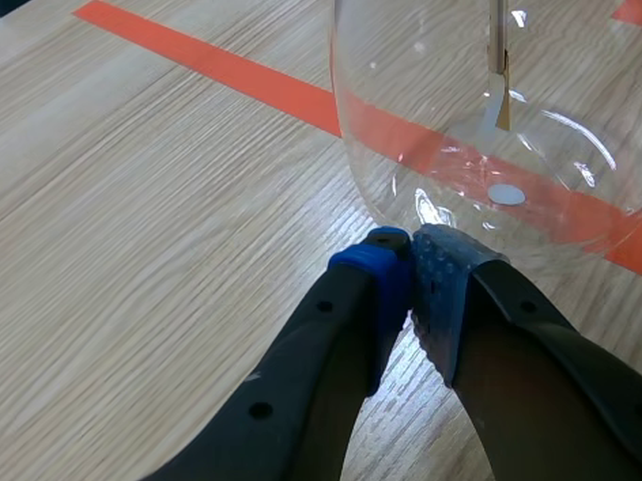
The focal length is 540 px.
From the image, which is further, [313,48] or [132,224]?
[313,48]

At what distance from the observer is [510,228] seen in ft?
0.55

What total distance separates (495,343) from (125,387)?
127mm

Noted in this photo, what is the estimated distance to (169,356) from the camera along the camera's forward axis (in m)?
0.18

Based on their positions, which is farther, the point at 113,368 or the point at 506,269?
the point at 113,368

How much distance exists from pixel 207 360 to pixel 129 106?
0.16m

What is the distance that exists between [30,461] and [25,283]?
7.5 cm

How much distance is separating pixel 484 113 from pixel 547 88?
0.03m

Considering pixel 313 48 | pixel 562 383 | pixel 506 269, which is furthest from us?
pixel 313 48

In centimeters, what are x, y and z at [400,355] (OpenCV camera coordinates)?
(2.3, 3.3, 15.3)

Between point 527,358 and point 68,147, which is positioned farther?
point 68,147

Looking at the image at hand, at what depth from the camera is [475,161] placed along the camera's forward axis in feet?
0.61

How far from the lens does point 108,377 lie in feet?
0.58

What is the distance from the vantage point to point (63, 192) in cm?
24.6

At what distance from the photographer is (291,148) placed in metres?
0.22

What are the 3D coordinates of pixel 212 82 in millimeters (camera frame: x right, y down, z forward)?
(-53, -79, 268)

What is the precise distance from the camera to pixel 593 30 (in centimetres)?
21.5

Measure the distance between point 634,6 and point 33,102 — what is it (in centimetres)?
30.7

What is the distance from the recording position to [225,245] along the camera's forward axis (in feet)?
0.65

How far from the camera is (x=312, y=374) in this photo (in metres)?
0.07

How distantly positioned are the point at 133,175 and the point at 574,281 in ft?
0.60

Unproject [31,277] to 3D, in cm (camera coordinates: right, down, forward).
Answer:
(-11.1, 1.4, 21.7)

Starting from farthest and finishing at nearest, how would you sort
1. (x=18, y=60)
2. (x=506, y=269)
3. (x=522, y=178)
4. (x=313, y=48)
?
(x=18, y=60) → (x=313, y=48) → (x=522, y=178) → (x=506, y=269)
